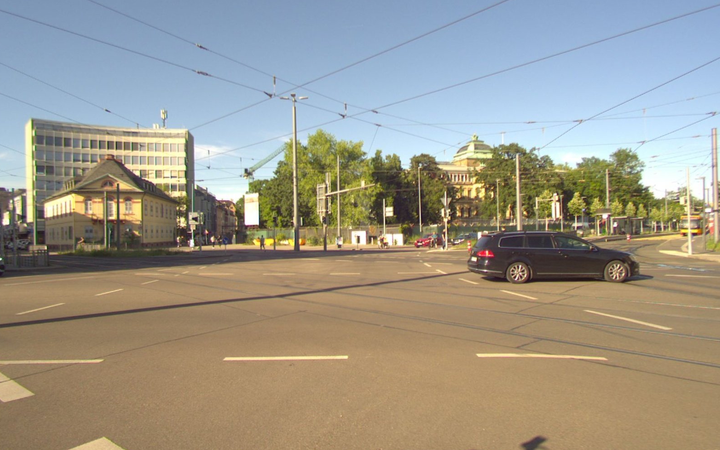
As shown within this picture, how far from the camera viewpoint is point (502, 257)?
41.9 ft

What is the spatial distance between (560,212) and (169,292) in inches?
1519

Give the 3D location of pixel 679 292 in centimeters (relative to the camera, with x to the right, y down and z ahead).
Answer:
(735, 150, 1085)

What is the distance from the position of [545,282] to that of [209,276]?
1231 centimetres

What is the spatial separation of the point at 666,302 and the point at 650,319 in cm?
240

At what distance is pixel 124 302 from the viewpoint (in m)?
10.4

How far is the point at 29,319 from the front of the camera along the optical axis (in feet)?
26.7

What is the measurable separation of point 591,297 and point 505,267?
2.75 metres

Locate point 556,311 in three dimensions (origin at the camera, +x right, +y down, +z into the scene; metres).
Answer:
(3.53, 1.52, 8.39)

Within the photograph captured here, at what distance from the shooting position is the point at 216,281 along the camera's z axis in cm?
1606

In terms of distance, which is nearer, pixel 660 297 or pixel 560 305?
pixel 560 305

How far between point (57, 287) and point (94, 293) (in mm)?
3143

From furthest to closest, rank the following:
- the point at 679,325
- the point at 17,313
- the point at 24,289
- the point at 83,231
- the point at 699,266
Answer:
the point at 83,231, the point at 699,266, the point at 24,289, the point at 17,313, the point at 679,325

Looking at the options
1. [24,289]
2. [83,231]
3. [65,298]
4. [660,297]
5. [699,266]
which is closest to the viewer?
[660,297]

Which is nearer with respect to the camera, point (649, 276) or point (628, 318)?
point (628, 318)

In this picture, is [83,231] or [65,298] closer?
[65,298]

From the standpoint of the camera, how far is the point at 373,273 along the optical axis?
681 inches

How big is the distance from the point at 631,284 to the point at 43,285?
61.2ft

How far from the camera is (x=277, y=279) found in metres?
15.7

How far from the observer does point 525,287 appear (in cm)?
1210

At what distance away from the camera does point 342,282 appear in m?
14.6

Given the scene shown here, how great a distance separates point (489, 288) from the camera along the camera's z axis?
12239 millimetres

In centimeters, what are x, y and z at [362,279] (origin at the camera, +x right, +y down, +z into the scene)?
(7, 178, 1514)
